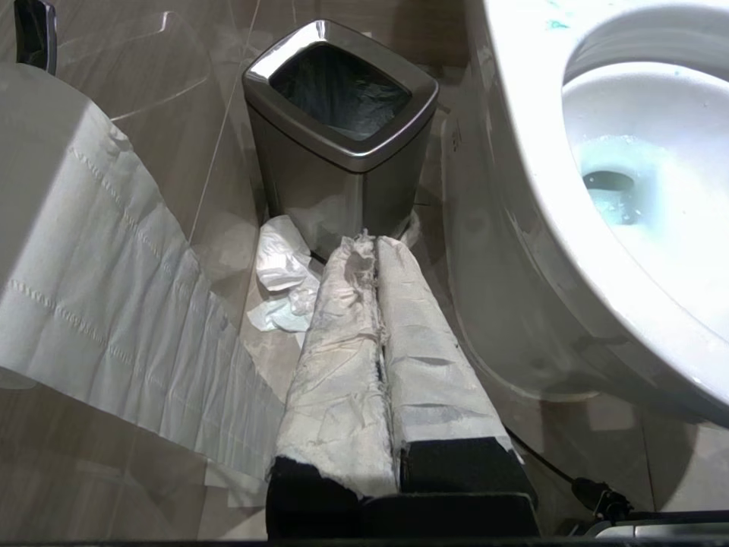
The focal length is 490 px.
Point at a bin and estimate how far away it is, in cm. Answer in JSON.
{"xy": [340, 99], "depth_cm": 72.7}
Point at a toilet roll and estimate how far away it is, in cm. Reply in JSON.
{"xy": [20, 270], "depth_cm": 15.2}
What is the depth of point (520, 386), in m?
0.697
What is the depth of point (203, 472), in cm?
66.9
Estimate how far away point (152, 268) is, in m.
0.240
